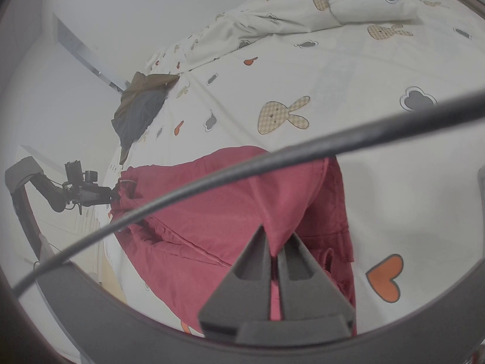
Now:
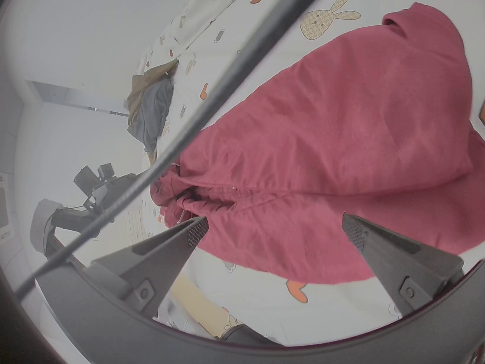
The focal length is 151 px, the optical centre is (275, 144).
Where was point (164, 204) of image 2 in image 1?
[115, 210]
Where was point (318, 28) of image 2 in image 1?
[271, 123]
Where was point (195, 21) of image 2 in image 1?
[203, 51]
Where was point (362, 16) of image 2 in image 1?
[308, 128]
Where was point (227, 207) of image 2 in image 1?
[152, 242]
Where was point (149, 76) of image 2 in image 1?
[148, 82]
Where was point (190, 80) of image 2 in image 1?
[176, 107]
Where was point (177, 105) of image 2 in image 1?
[158, 122]
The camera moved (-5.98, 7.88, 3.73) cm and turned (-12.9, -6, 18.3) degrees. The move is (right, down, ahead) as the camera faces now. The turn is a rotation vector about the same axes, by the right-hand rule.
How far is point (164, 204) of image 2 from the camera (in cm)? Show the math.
Same point in image 1: (115, 210)
Lens distortion: too large to triangulate
Estimated depth ≈ 28.9 cm
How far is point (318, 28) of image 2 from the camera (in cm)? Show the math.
Same point in image 1: (271, 123)
Lens distortion: too large to triangulate
Estimated depth ≈ 16.6 cm
